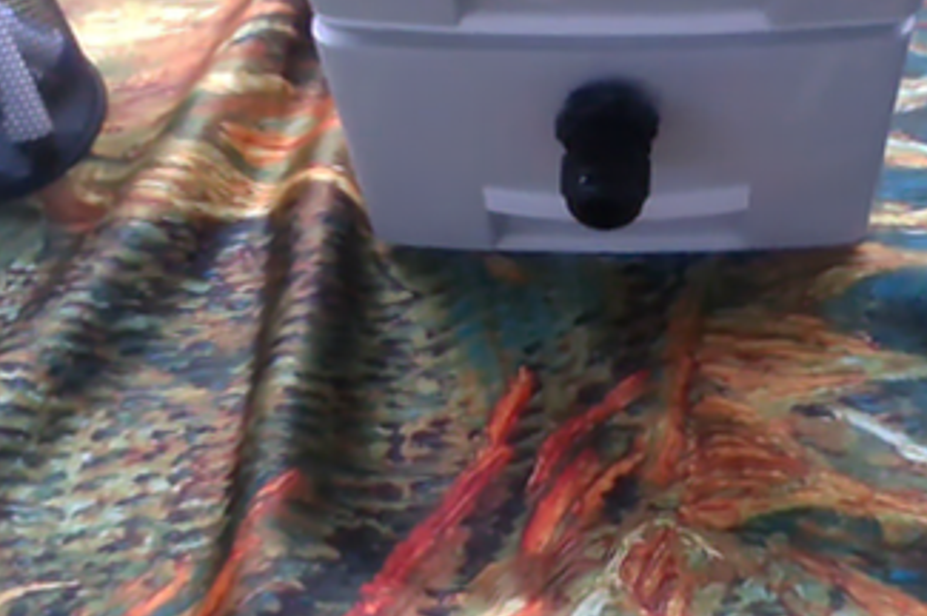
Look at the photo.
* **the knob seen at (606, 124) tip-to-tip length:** 4.2 cm
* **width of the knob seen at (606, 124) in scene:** 2.3 cm
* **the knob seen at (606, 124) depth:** 35.3 cm
